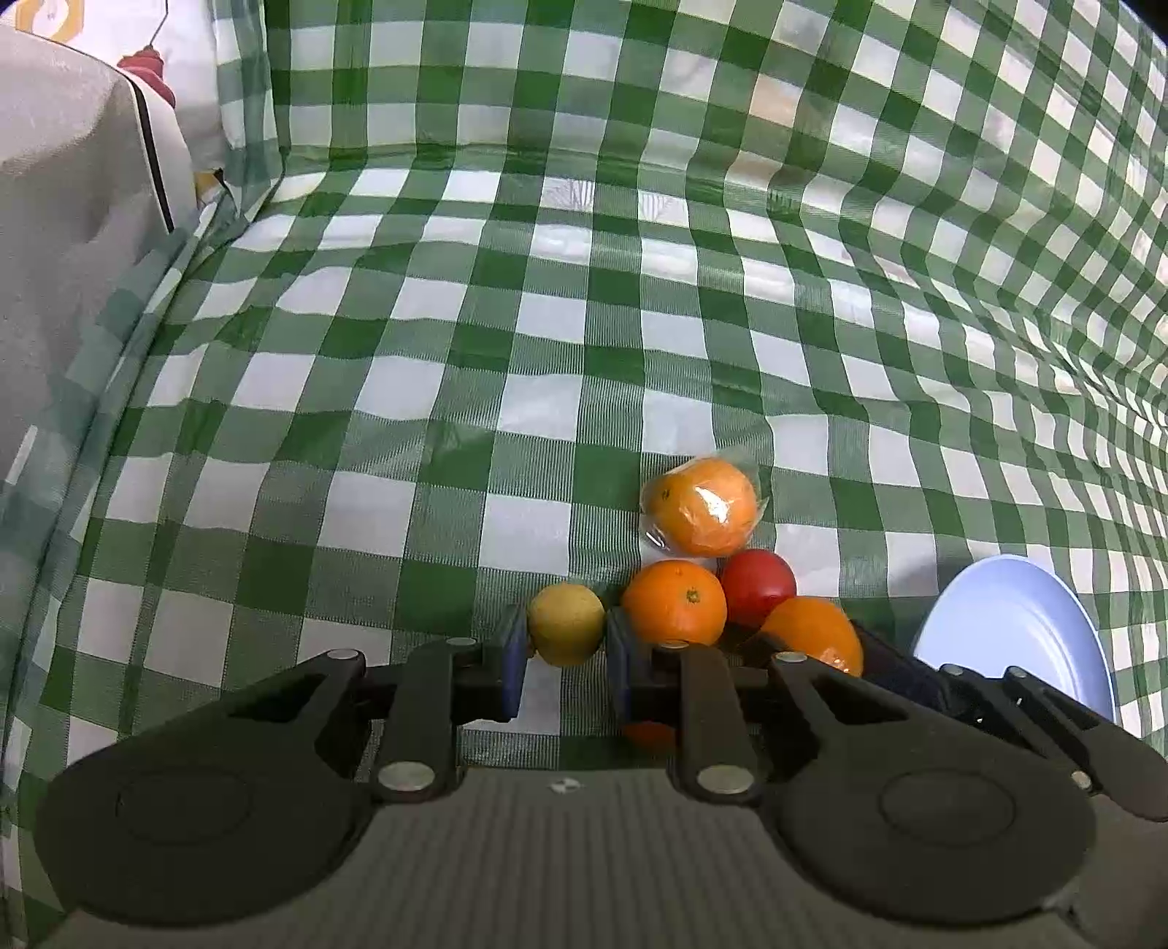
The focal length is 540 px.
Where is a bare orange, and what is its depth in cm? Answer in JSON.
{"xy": [676, 603], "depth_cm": 17.6}
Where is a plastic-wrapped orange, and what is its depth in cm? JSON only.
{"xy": [699, 506], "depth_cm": 18.9}
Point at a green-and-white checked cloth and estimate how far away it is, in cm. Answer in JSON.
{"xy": [512, 351], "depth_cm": 24.1}
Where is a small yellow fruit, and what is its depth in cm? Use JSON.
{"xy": [566, 623], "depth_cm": 13.7}
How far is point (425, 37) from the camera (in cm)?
23.9
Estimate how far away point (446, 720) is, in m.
0.07
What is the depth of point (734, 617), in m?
0.19
